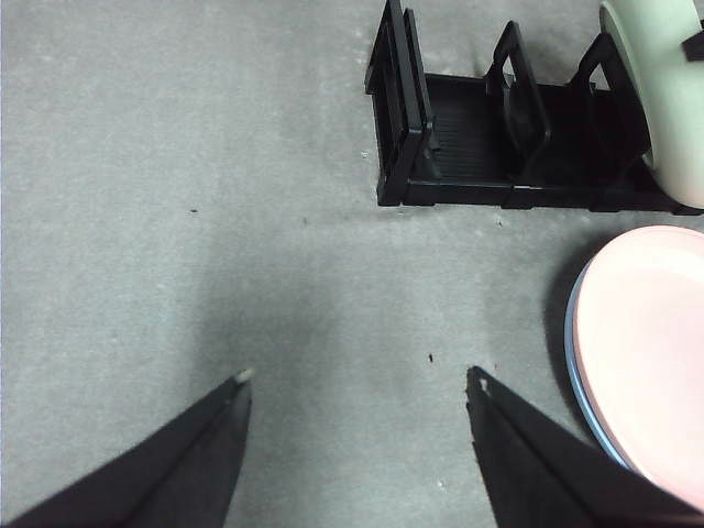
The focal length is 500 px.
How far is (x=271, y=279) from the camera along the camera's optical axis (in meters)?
0.318

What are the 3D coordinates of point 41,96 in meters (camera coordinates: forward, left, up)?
(0.345, 0.220, 0.116)

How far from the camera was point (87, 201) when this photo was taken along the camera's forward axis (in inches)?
12.49

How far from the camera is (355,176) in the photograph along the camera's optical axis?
0.366 meters

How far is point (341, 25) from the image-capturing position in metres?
0.434

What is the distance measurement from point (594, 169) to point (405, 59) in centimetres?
18.2

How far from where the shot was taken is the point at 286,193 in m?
0.349

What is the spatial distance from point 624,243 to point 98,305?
1.131 feet

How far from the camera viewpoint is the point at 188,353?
0.946 ft

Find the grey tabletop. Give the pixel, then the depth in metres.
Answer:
[166,220], 0.322 metres

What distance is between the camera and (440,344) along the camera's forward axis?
0.321 m

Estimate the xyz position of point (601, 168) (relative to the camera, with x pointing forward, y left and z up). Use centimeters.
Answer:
(38.8, -18.6, 7.4)

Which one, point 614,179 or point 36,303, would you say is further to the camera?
point 614,179

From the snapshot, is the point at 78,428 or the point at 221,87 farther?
the point at 221,87

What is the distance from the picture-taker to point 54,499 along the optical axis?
0.073 metres

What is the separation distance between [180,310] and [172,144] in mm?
124

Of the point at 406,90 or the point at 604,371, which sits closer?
the point at 406,90

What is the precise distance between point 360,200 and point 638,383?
22.5cm
